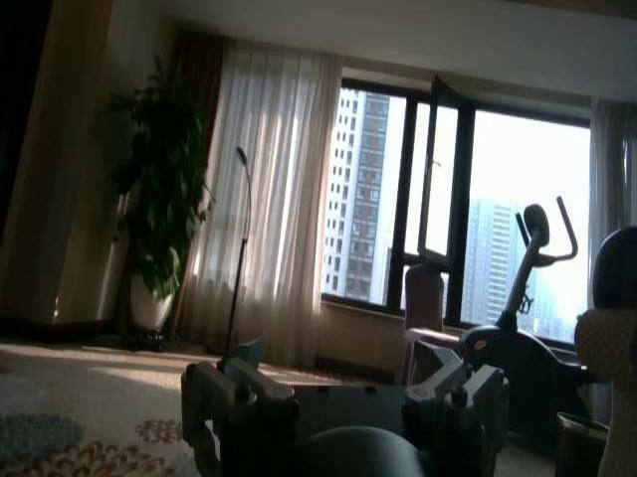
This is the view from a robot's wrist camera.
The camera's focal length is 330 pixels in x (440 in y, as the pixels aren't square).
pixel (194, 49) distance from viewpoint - 330 centimeters.
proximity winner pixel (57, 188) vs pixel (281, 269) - Pixel (57, 188).
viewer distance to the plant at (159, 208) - 243 centimeters.
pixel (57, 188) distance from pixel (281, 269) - 177 centimeters.
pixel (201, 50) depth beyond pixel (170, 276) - 81 centimeters.
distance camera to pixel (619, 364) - 120 centimeters.
